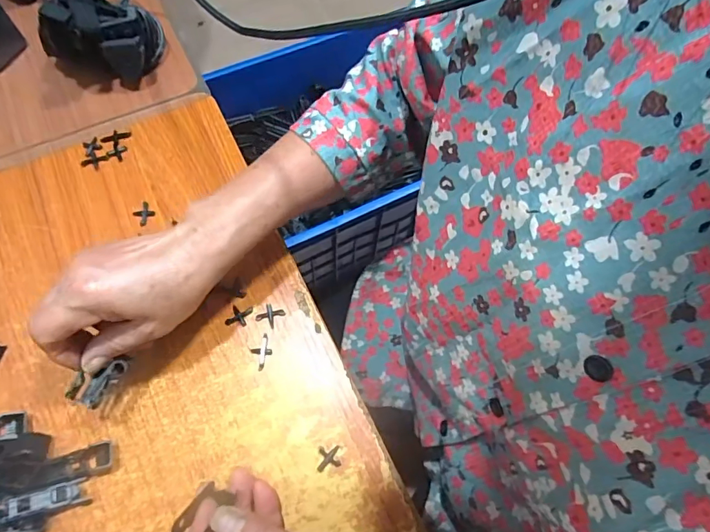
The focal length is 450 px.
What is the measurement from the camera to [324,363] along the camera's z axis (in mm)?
369

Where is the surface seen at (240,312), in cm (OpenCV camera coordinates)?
(-9.7, 3.9, 38.4)

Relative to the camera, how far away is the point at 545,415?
9.61 inches

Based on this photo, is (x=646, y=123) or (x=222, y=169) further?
(x=222, y=169)

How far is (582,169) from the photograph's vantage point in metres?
0.21

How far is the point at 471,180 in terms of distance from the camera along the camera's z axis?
0.880ft

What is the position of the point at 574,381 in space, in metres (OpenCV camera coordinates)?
(0.108, 0.057, 0.222)

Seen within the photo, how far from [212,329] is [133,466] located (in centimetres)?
11.4

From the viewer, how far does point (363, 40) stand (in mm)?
970

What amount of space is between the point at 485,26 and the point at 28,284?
1.341ft

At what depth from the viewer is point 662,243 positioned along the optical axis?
188 millimetres

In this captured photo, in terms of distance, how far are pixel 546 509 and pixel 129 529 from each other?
28.2 centimetres

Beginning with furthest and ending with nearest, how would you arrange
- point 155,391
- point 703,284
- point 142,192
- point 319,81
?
point 319,81 > point 142,192 > point 155,391 > point 703,284

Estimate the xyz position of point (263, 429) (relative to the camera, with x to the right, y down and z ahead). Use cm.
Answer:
(-7.1, 12.6, 34.9)

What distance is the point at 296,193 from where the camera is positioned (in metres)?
0.34

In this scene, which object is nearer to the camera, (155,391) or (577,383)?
(577,383)

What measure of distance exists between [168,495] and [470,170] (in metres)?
0.31

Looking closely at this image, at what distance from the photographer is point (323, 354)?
0.37 m

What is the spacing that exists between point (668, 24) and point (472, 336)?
7.45 inches

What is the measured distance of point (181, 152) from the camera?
0.45m

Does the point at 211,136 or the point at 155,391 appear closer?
the point at 155,391

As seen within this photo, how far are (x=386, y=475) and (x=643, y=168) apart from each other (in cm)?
26.6

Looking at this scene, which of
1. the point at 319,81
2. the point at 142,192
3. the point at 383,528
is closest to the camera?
the point at 383,528
